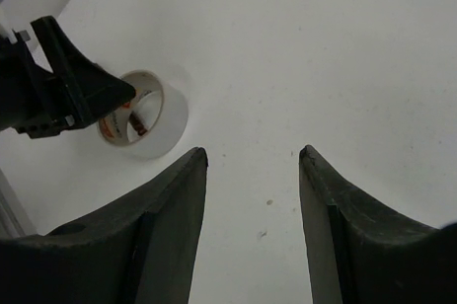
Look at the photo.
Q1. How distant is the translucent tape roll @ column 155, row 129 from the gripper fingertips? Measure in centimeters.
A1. The gap is 25.3 centimeters.

